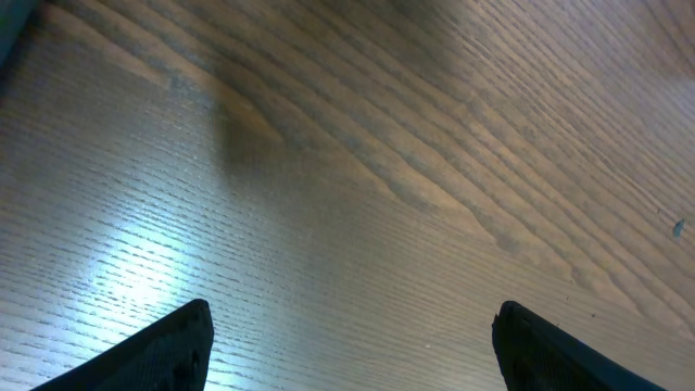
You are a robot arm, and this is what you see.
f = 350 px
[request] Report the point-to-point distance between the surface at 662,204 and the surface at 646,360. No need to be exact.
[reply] Just about 15 centimetres.
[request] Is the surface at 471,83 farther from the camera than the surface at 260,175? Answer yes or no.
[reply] yes
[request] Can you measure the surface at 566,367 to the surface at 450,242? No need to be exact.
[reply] Best guess: 17 centimetres.
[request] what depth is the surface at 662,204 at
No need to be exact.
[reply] Estimated at 30 centimetres.
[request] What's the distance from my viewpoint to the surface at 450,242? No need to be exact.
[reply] The surface at 450,242 sits about 24 centimetres away.
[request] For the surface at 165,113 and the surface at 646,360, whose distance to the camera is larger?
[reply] Looks like the surface at 646,360.
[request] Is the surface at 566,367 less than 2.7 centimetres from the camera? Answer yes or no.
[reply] no
